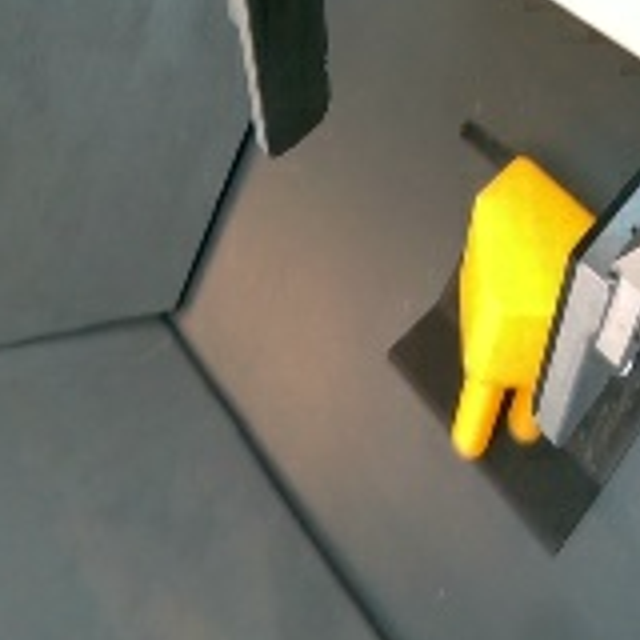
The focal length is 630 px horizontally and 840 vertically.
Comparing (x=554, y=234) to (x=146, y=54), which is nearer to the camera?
(x=554, y=234)

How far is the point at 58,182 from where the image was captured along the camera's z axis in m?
0.46

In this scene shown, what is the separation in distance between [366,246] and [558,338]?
27.6 cm

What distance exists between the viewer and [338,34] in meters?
0.41

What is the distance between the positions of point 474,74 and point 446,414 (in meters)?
0.15

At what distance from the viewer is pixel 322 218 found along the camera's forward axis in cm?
41.6

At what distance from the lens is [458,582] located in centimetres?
36.0

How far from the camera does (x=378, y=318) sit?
0.39m

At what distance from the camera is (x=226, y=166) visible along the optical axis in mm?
450

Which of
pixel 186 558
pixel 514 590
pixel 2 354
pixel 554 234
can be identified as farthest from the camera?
pixel 2 354

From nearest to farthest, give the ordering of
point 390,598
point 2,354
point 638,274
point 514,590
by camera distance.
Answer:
point 638,274
point 514,590
point 390,598
point 2,354

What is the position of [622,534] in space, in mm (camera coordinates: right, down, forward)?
(157, 84, 307)

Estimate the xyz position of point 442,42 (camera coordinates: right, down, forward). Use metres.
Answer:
(0.072, -0.122, 0.367)

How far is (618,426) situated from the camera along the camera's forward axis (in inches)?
11.89

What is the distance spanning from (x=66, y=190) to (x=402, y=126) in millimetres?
240

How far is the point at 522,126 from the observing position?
0.34 m

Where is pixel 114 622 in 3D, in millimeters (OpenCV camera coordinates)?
(-129, 143, 398)

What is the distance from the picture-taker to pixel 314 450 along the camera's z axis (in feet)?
1.38

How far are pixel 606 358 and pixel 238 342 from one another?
1.185 feet

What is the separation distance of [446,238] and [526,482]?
0.387 feet

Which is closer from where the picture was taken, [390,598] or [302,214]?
[390,598]

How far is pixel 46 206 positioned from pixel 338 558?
0.28m

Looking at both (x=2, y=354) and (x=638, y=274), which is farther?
(x=2, y=354)
